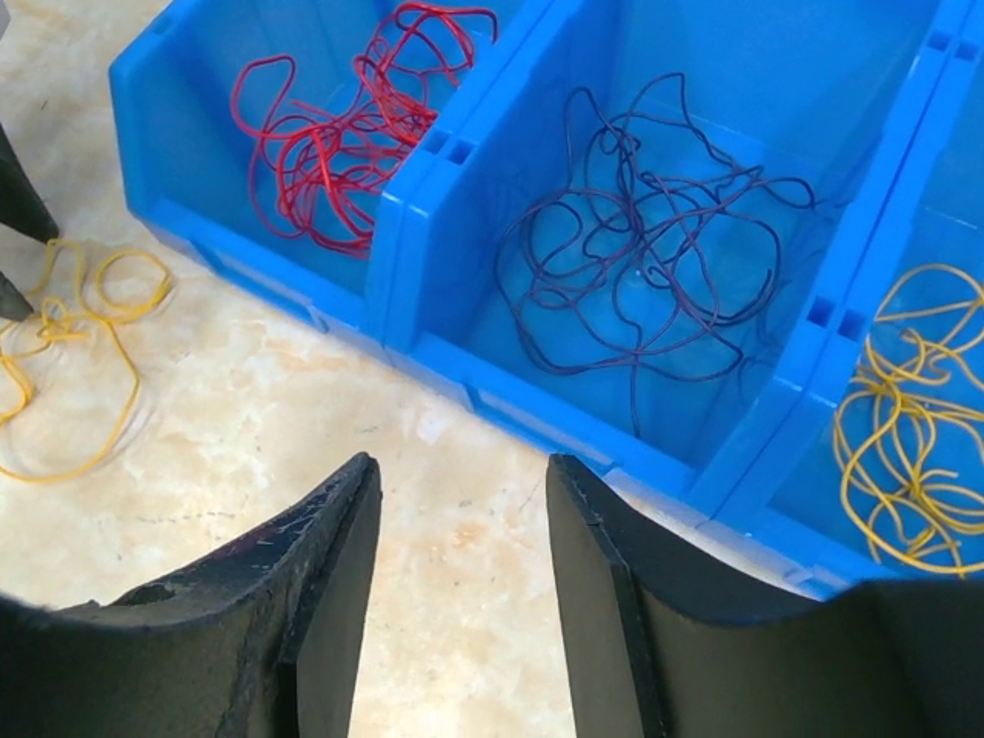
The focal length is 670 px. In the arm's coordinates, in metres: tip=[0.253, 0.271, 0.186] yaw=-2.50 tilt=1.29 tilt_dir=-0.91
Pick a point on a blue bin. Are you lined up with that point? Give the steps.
Blue bin: pixel (811, 73)
Going straight down, the gripper lands at: (495, 572)
Gap right in the image ≈ 0.159 m
Gap up in the image ≈ 0.222 m
Image right, in the arm's axes = (cos(yaw), sin(yaw)) = (cos(-2.50), sin(-2.50)) = (-0.801, -0.598)
Image up, in the arm's axes = (-sin(yaw), cos(yaw)) = (0.598, -0.801)
Move = gap right · image right + gap up · image up = 0.159 · (-0.801, -0.598) + 0.222 · (0.598, -0.801) = (0.005, -0.273) m
New position = tip + move = (0.253, 0.271) + (0.005, -0.273) = (0.258, -0.002) m
Distance to move = √(0.005² + (-0.273)²) = 0.273 m
Lined up (within 0.02 m)? 0.273 ≥ 0.02, so no
